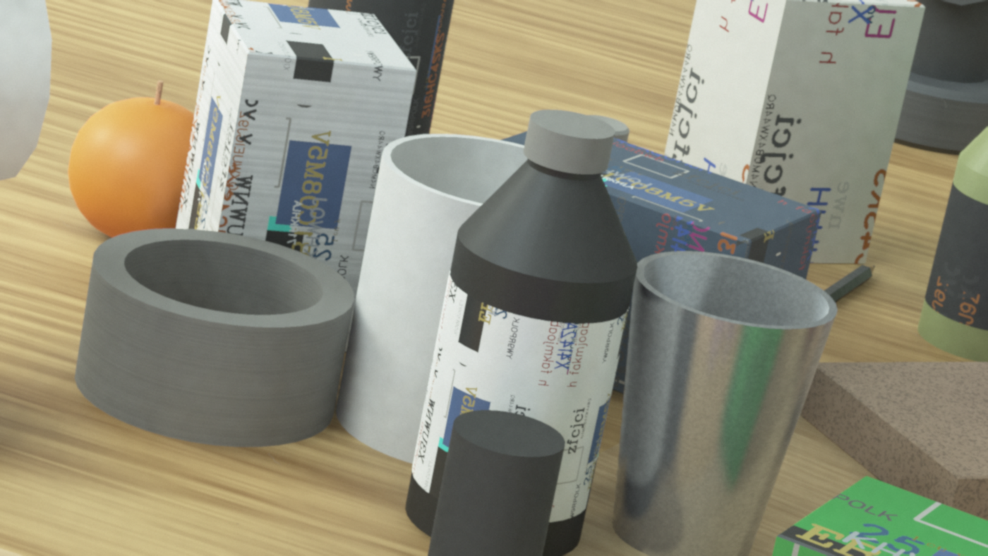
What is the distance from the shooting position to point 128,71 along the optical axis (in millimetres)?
1670

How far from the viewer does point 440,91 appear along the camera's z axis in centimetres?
173.7

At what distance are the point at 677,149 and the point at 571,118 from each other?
0.42 m

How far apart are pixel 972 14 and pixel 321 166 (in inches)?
22.42

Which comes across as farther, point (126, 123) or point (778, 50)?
point (778, 50)

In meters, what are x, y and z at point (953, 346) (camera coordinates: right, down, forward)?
(0.202, 0.030, 1.498)

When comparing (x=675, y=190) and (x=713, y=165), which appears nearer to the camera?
(x=675, y=190)

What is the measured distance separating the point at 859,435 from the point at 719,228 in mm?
100

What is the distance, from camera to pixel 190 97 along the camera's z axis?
1648mm

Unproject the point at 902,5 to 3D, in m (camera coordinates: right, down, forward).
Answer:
(0.186, -0.124, 1.548)

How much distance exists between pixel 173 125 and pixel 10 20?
0.26m

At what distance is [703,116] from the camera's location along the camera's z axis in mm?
1580

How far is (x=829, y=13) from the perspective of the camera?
1.53 metres

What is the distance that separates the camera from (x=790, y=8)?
1.52 meters

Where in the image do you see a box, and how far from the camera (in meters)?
(294, 128), 1.323 meters

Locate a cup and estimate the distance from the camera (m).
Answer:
[711, 398], 1.193 m

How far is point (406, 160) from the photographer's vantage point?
1297 mm

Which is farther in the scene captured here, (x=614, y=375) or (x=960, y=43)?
(x=960, y=43)

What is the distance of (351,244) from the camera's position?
134.7 centimetres
